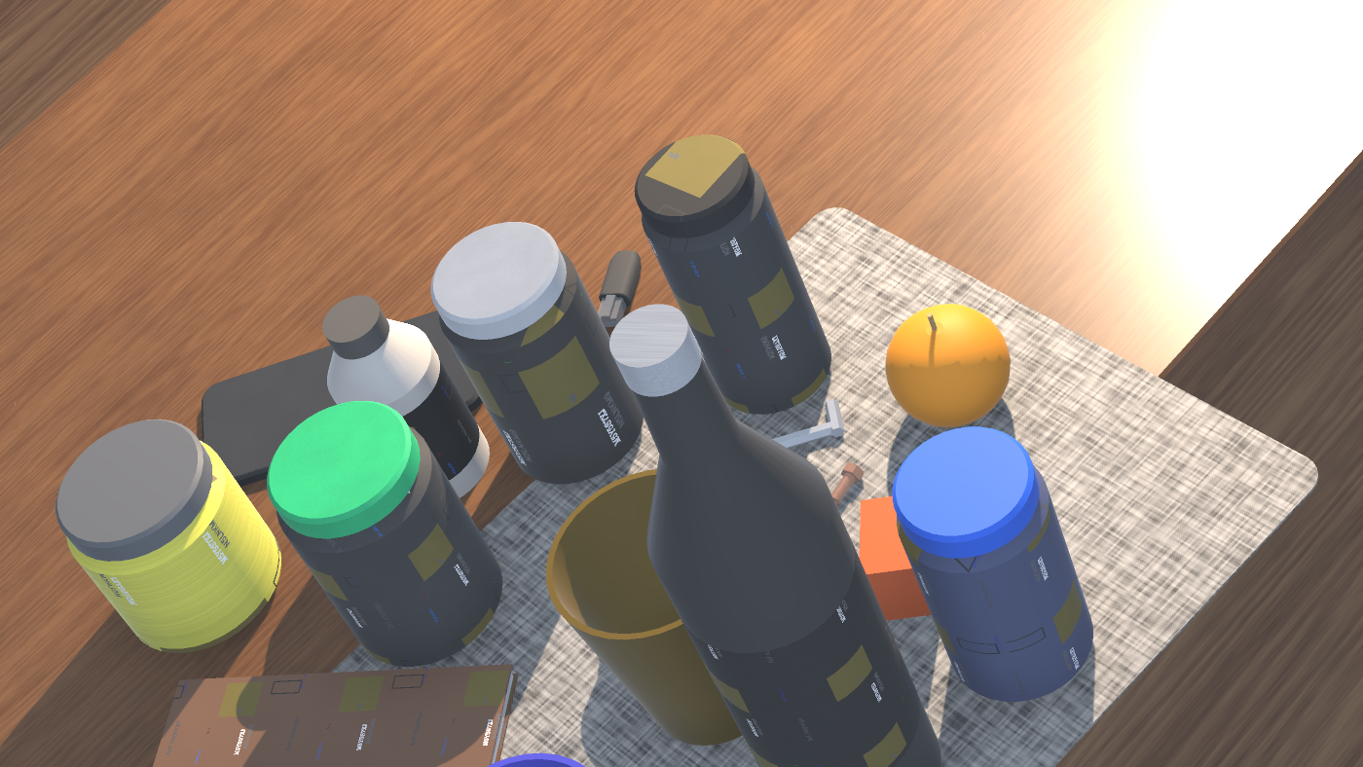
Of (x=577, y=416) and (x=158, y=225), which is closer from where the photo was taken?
(x=577, y=416)

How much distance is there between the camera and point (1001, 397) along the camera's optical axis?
1.307m

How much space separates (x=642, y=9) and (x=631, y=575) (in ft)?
1.529

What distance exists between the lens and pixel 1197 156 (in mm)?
1371

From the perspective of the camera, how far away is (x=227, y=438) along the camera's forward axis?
1.444 metres

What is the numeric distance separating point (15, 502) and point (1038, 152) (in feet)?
1.922

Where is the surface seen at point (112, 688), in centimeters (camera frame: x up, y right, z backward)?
(-15.5, -28.8, -136.5)

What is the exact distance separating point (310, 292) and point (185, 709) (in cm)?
28.3

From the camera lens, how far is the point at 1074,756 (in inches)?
79.77

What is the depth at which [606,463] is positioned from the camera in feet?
4.408

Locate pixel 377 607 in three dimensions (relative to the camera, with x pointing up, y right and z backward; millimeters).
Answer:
(-106, -143, -1267)

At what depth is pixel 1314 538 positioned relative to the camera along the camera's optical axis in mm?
2085

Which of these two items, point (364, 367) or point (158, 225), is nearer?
point (364, 367)

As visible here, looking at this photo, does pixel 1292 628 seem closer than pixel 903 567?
No

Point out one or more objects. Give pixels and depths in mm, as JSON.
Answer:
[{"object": "jar", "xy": [167, 535], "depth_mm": 1300}, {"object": "plug", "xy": [618, 286], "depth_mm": 1421}]

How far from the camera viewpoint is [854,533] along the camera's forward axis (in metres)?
1.281

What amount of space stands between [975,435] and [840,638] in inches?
4.56

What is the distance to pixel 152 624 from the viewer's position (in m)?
1.340
